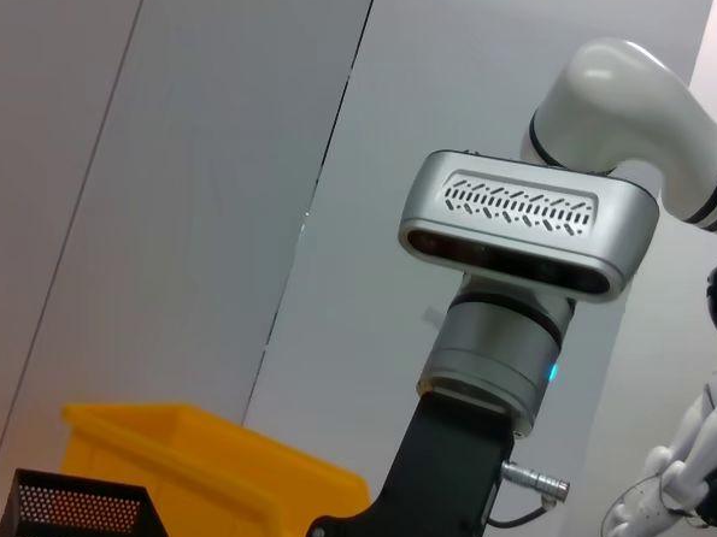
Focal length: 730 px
line length the trash can seen at column 176, row 456 to point column 713, row 82	228.1 cm
depth gap point column 693, row 387 vs point column 405, row 135	149.7 cm
the trash can seen at column 176, row 456 z-depth	47.4 cm
